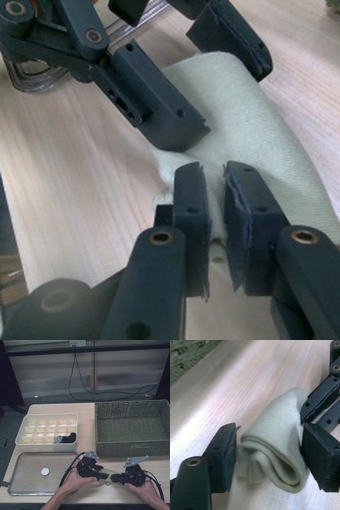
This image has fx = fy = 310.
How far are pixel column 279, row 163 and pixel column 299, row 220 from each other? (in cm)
That's roughly 1.7 centimetres.

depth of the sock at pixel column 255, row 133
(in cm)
It's about 9.1 centimetres away.

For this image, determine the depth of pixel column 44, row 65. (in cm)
It's 22.8 centimetres away.

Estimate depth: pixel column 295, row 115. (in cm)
Its depth is about 13.4 centimetres.

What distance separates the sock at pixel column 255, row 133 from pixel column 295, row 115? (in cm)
About 5.4 centimetres, straight-line.

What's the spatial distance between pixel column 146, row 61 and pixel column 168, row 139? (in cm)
About 2.4 centimetres, straight-line.

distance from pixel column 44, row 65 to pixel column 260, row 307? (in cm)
Somewhere around 21.3 centimetres.

